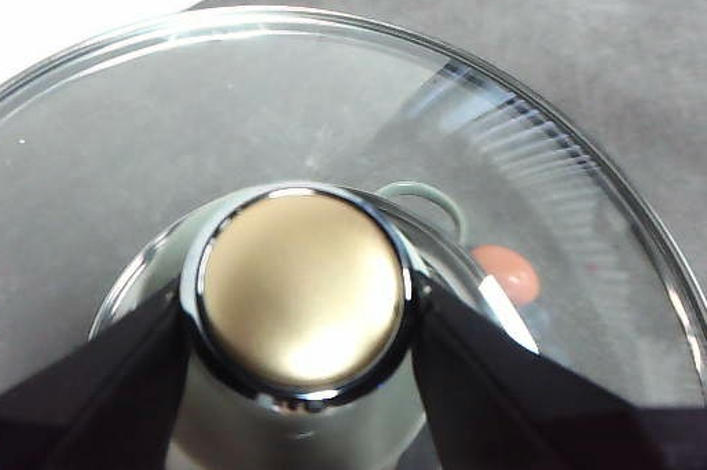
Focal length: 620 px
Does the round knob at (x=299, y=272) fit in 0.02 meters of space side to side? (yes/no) no
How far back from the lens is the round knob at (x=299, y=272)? 11.2 centimeters
